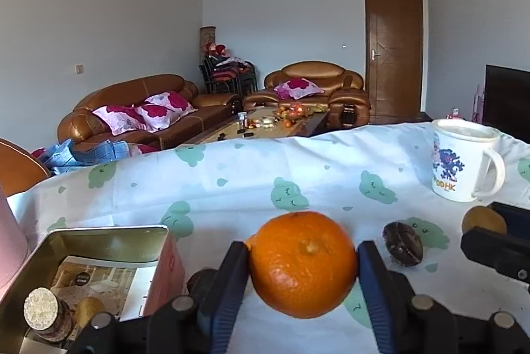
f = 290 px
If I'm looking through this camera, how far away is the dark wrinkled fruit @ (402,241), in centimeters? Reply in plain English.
The dark wrinkled fruit @ (402,241) lies at roughly 23.4cm from the camera.
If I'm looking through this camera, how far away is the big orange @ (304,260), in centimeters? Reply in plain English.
The big orange @ (304,260) lies at roughly 10.2cm from the camera.
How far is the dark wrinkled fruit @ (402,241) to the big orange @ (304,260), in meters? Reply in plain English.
The real-world distance between the dark wrinkled fruit @ (402,241) and the big orange @ (304,260) is approximately 0.160m.
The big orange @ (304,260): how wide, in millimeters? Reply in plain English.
A gripper closing on the big orange @ (304,260) needs an opening of about 42mm.
